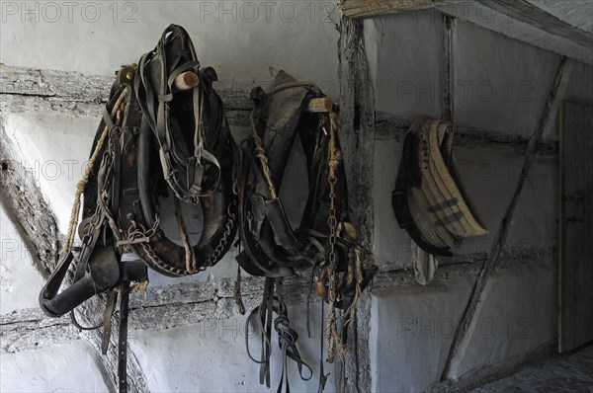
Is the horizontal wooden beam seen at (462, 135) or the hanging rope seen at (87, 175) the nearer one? hanging rope
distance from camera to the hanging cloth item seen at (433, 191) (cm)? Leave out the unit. 231.0
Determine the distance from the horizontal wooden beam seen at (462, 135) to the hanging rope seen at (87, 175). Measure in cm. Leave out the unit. 166.4
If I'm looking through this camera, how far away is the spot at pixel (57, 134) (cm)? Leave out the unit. 177.4
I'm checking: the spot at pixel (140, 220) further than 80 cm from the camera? yes
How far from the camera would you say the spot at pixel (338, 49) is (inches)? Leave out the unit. 89.1
